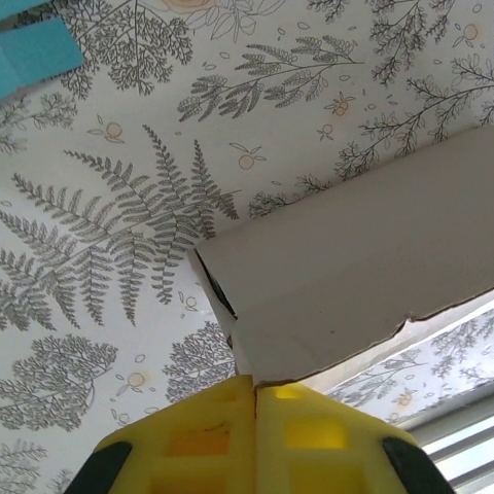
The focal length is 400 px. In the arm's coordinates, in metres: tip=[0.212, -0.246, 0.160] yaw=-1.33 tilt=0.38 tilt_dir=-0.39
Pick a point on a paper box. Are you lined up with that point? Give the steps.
Paper box: at (399, 247)
Spot straight below the gripper: (197, 272)
Error right in the picture ≈ 0.056 m
Error up in the picture ≈ 0.027 m
Picture right, in the arm's axes = (cos(yaw), sin(yaw)) = (cos(-1.33), sin(-1.33)) = (0.238, -0.971)
Picture up, in the arm's axes = (-sin(yaw), cos(yaw)) = (0.971, 0.238)
Move = error right × picture right + error up × picture up = 0.056 × (0.238, -0.971) + 0.027 × (0.971, 0.238) = (0.040, -0.048) m
Target = tip + move = (0.212, -0.246) + (0.040, -0.048) = (0.252, -0.294) m
Length of the move = √(0.040² + (-0.048)²) = 0.062 m
Lined up (within 0.02 m)? 0.062 ≥ 0.02, so no
